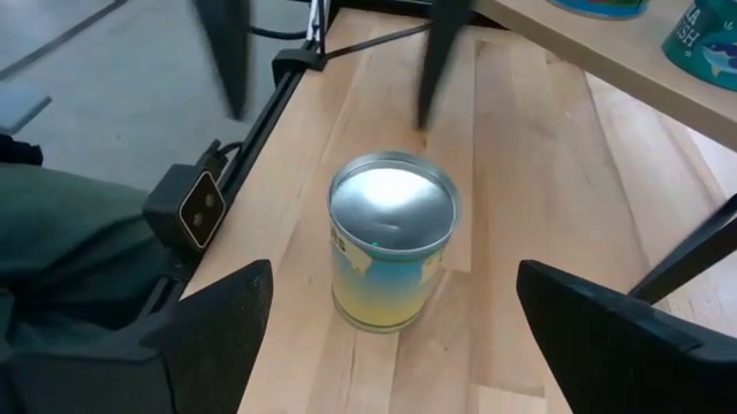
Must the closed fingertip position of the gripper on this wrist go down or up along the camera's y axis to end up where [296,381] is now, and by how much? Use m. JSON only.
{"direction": "down", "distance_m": 0.085}

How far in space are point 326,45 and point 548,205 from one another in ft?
1.076

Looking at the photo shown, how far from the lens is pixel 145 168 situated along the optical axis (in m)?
1.429

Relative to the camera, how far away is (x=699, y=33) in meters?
0.180

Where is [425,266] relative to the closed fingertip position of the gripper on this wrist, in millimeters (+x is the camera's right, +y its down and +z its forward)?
(20, 10, 78)

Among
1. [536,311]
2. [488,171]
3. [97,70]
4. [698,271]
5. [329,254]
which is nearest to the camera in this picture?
[536,311]

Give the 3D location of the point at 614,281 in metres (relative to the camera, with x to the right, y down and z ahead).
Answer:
(0.188, 0.054, 0.279)

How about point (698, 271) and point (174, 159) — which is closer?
point (698, 271)

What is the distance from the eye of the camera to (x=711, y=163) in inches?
14.56

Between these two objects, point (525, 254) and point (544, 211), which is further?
point (544, 211)

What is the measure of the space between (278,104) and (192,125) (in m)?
1.375

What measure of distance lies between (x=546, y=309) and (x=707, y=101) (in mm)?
158

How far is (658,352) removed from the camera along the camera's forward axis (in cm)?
6.3

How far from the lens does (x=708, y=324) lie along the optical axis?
0.855ft

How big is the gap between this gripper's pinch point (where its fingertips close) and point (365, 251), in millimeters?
68

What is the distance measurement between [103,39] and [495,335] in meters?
2.520

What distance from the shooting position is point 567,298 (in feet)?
0.279

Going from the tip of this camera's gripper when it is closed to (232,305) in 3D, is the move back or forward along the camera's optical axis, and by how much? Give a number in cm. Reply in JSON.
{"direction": "back", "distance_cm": 3.1}

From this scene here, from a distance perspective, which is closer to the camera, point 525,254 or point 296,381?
point 296,381

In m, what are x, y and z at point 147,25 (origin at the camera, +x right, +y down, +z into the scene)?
(-1.239, -1.051, 2.119)

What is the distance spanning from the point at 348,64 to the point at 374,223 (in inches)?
12.71

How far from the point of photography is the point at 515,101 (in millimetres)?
419

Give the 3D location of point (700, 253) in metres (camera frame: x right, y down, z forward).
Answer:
(0.178, 0.023, 0.196)

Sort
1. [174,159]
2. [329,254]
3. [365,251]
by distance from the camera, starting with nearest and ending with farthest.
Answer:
[365,251], [329,254], [174,159]

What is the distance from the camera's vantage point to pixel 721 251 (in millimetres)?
188

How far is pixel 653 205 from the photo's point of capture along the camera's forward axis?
0.330 m

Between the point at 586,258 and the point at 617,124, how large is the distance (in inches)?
7.82
